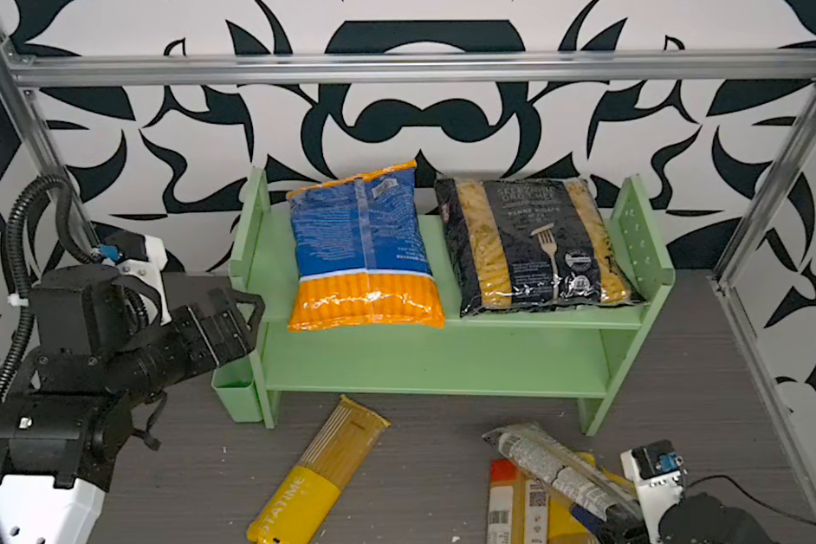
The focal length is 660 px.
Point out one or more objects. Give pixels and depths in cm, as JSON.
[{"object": "black penne pasta bag", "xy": [536, 243], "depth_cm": 80.1}]
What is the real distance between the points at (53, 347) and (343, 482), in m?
0.536
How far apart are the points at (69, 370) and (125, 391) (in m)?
0.042
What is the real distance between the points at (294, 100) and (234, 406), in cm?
47.8
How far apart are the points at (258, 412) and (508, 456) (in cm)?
37.6
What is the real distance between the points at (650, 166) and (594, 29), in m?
0.275
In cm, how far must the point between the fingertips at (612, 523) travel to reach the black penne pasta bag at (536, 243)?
33.6
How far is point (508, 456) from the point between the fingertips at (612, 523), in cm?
16.5
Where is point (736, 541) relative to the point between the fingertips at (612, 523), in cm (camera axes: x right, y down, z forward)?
1.2, -5.2, -23.5
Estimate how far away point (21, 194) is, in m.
0.451
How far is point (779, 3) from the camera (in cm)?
90.0
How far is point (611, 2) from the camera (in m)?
0.897
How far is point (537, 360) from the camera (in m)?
0.948
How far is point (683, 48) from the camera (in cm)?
95.0
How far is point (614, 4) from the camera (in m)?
0.899
